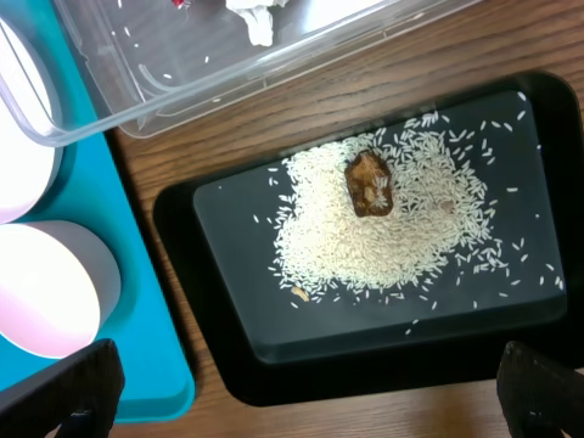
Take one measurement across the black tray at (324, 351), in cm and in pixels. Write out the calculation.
Physical size ≈ 18.8 cm
Edges: (360, 127), (401, 388)
Size in the image = √((401 - 360)² + (388 - 127)²) = 264 px
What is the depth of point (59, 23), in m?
0.279
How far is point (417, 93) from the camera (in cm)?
25.7
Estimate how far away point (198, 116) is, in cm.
29.0
